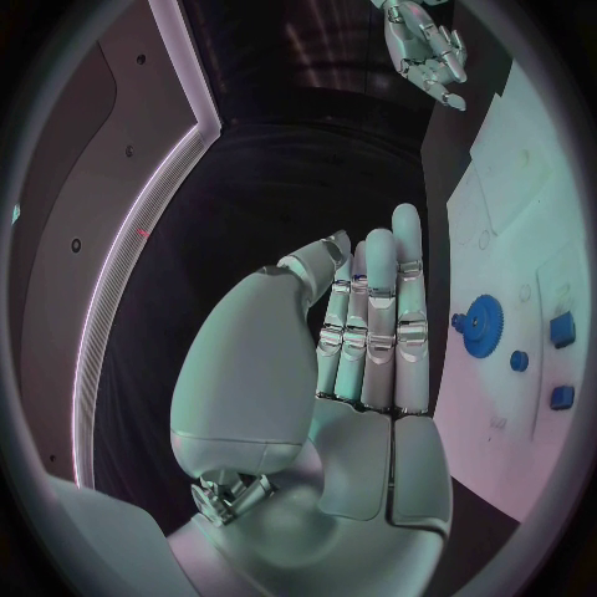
Operator: does the spot at pixel <197, 158> sit further than 200 cm away from the lens
Return a boolean.
Robot: false
Operator: So how far away from us is the spot at pixel <269, 162> in this picture?
Robot: 77.9 cm
Operator: Length of the straight line joining the spot at pixel <231, 249> and the spot at pixel <289, 177>?
Robot: 37.7 cm
Operator: Find the distance between the spot at pixel <289, 177> and the camera.
Robot: 71.2 cm
Operator: How far is the spot at pixel <197, 158> away from the spot at pixel <222, 291>?
Robot: 111.9 cm
Operator: What is the distance between the camera and the spot at pixel <163, 226>?
Robot: 85.1 cm
